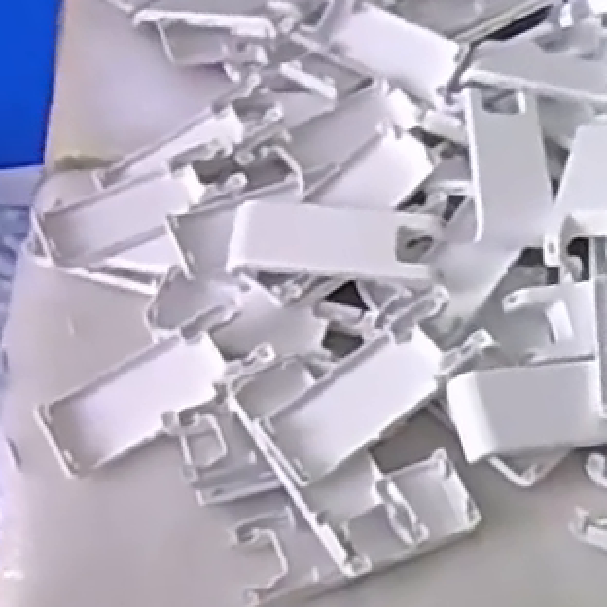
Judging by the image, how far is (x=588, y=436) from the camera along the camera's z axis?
0.500 m

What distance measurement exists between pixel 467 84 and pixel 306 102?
89 millimetres

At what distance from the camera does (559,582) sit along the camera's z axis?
0.484m

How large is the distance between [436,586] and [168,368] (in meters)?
0.154

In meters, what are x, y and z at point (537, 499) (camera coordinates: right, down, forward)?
(0.101, 0.084, 0.506)

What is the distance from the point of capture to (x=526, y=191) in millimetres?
569

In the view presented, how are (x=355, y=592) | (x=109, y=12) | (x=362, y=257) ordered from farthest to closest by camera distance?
(x=109, y=12), (x=362, y=257), (x=355, y=592)

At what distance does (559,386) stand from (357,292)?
107 millimetres

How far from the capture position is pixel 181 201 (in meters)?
0.596

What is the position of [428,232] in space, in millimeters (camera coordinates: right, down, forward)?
(61, -34, 566)

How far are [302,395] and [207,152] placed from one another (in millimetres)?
153

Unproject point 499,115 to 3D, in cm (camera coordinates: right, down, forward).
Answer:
(10.2, -9.8, 60.5)

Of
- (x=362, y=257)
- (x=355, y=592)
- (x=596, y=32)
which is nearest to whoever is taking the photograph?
(x=355, y=592)

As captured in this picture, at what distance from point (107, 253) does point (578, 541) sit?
0.266m

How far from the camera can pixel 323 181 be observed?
0.585 metres

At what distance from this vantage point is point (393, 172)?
57.3cm

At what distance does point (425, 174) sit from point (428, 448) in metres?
0.140

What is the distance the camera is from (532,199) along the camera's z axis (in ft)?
1.855

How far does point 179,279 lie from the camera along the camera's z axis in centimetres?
57.6

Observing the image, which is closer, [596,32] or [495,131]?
[495,131]

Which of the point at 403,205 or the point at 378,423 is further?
the point at 403,205

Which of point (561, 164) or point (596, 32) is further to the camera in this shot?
point (596, 32)

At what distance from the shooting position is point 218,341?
0.546 metres
